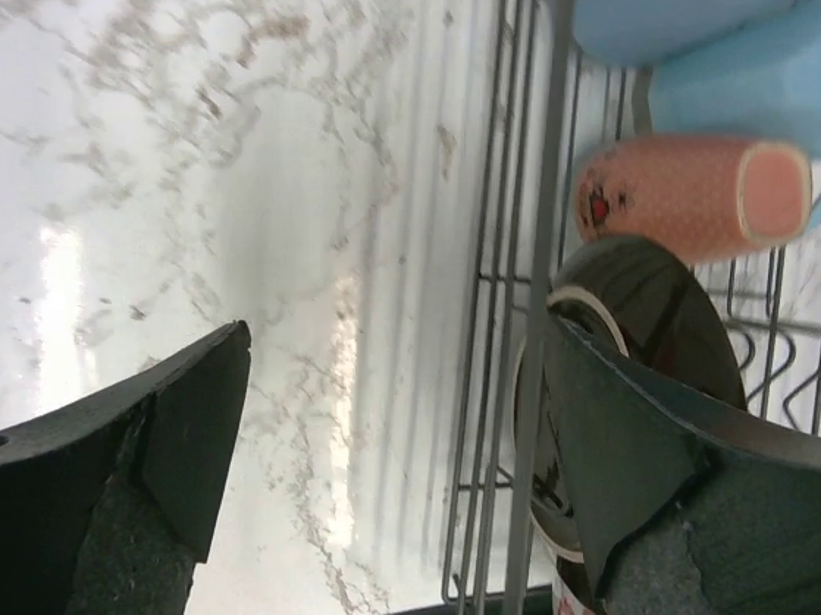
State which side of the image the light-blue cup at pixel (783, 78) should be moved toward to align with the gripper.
left
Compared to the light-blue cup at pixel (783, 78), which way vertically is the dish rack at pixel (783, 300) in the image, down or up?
down
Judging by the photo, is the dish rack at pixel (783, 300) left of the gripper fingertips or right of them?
right
